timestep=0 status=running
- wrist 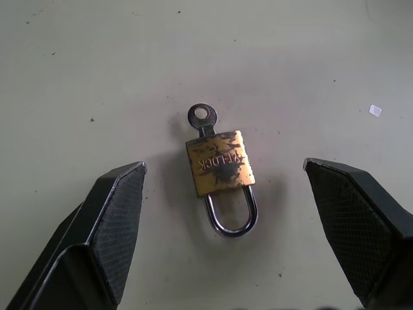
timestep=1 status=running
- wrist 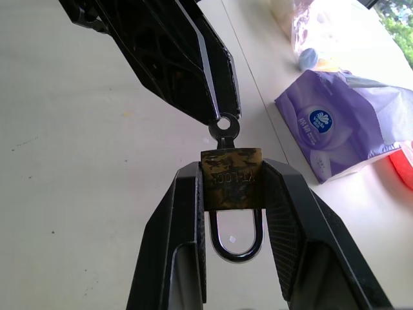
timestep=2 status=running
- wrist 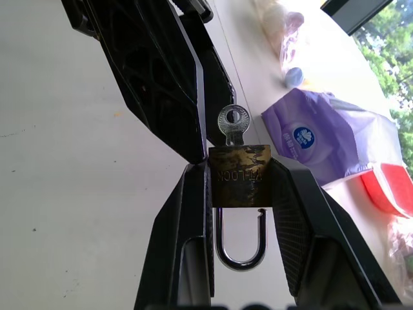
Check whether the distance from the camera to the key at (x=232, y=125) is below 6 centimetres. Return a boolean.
false
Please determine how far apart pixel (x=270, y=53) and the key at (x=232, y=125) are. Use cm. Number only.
37.5
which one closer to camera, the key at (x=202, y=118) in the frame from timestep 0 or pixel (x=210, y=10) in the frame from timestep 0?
key at (x=202, y=118) in the frame from timestep 0
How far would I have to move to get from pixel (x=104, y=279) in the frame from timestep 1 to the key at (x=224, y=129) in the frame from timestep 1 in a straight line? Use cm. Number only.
13.0
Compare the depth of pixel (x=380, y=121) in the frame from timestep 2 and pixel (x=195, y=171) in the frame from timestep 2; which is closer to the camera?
pixel (x=195, y=171) in the frame from timestep 2
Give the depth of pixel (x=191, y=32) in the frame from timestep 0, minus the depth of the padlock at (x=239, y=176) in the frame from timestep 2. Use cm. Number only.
4.0
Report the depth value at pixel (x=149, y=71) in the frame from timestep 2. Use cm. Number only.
8.3
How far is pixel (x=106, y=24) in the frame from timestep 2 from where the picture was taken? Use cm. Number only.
8.0
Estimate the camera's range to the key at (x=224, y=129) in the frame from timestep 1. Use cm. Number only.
10.4
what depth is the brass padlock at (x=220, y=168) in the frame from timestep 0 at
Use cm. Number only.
9.9
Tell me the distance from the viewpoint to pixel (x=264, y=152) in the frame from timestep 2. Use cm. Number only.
9.3
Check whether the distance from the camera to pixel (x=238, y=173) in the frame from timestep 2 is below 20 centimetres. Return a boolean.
true
